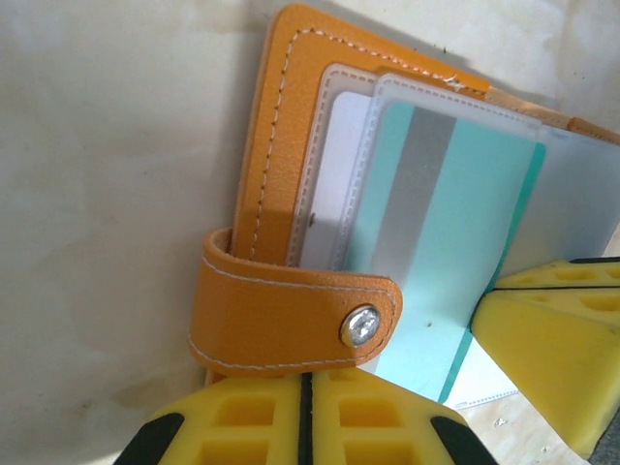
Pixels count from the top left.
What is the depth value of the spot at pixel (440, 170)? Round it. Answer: Around 9 cm
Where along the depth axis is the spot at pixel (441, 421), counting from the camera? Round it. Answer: Around 6 cm
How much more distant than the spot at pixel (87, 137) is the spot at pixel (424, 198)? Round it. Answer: Around 3 cm
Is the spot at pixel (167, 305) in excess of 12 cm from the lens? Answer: Nope
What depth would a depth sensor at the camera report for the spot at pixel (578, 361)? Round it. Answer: Around 9 cm
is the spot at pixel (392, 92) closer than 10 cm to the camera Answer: Yep
